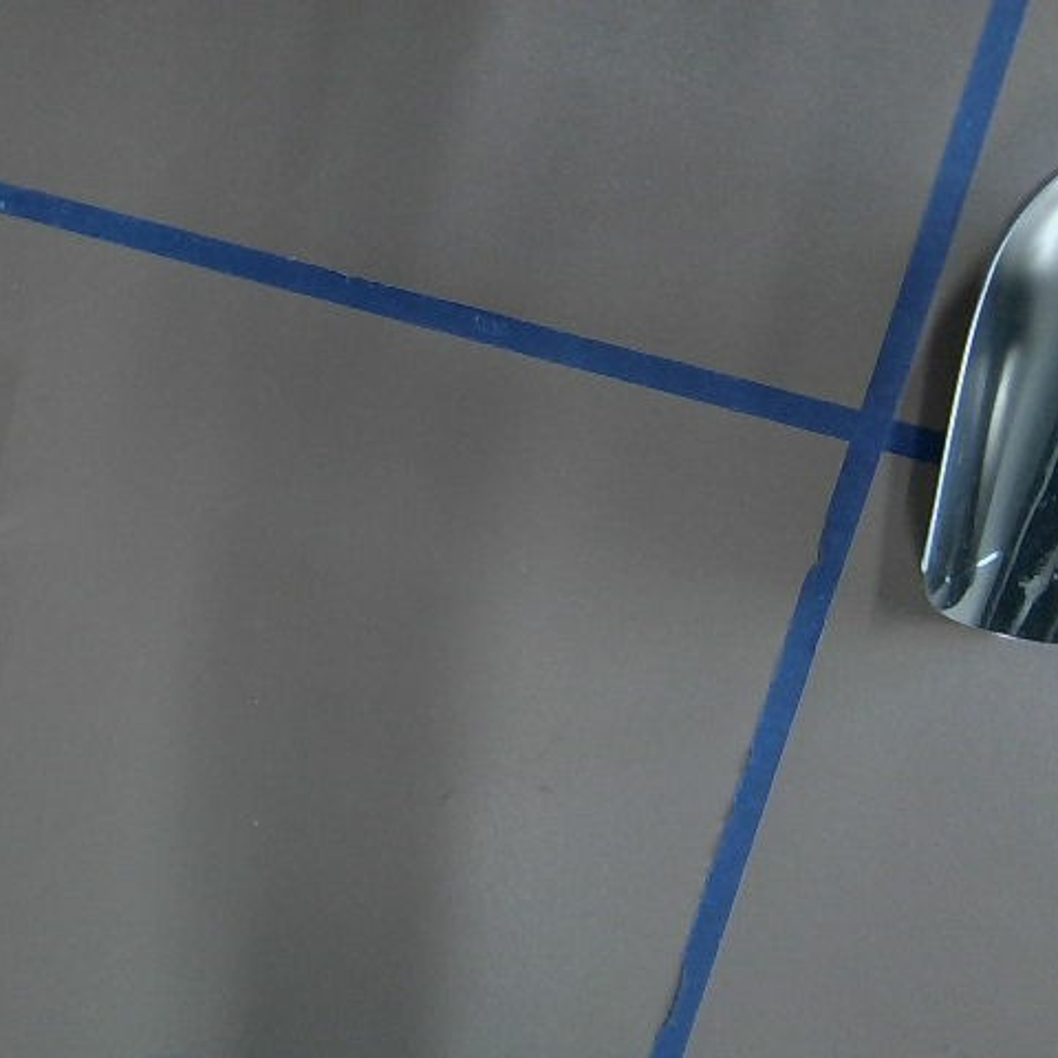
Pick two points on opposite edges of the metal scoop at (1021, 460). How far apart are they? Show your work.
Actual span ~ 12.1 cm
Edge pixels: (1021, 212), (1021, 638)
Apparent span = 638 - 212 = 426 px
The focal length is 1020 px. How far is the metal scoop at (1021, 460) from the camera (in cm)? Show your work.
Depth = focal length * actual span / apparent span = 1020 * 12.1 / 426 = 29.0 cm
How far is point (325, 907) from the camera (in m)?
0.341
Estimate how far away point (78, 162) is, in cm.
33.1
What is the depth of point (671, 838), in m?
0.326
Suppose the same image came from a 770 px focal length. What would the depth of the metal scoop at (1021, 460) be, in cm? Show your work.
Depth = focal length * actual span / apparent span = 770 * 12.1 / 426 = 21.9 cm
